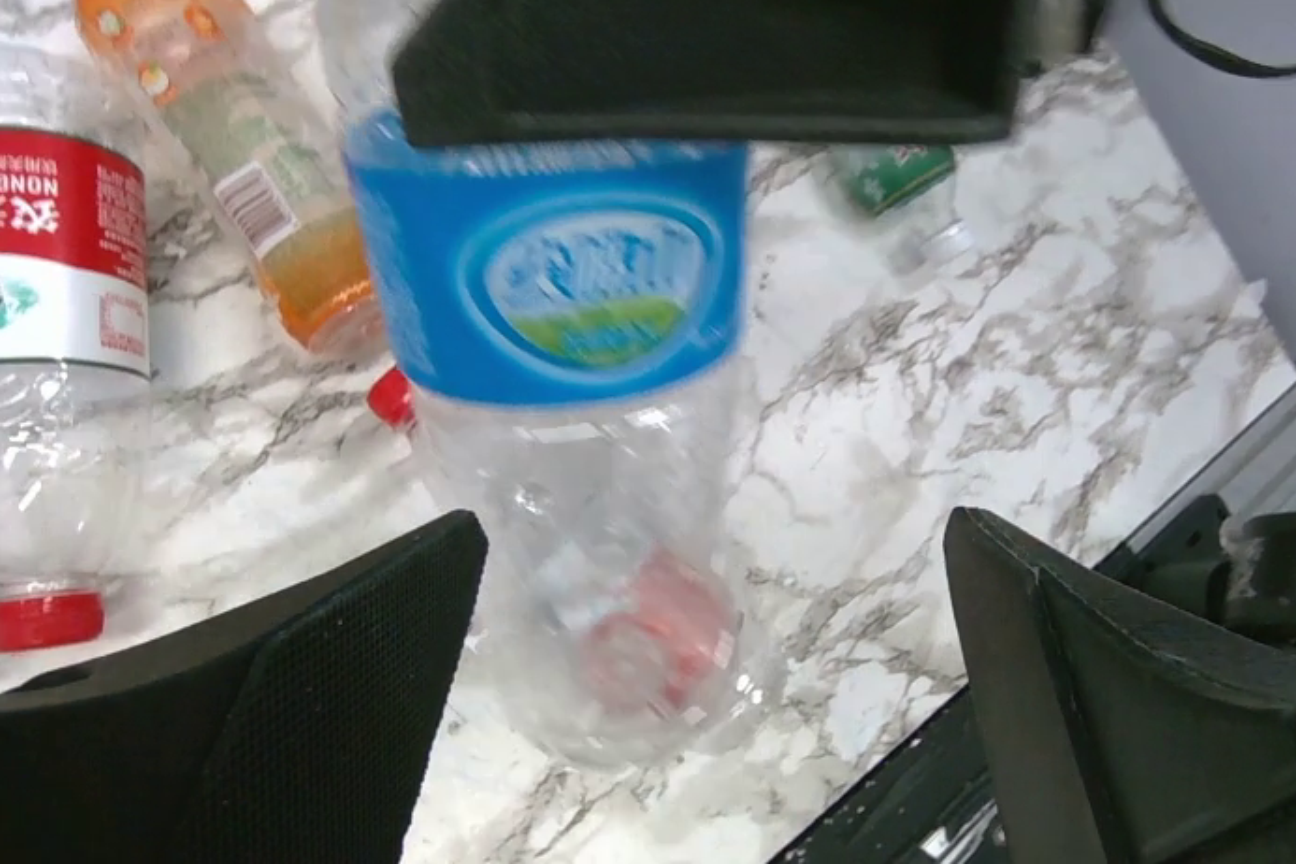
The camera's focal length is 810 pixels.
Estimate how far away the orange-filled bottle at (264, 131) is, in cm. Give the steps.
Physical size ≈ 5.2 cm
Edges: (204, 173), (307, 102)
Apparent size = √((307 - 204)² + (173 - 102)²) = 125 px
Depth = focal length × physical size / apparent size = 810 × 5.2 / 125 = 33.7 cm
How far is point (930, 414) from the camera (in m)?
0.503
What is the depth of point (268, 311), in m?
0.375
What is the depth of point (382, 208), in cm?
12.0
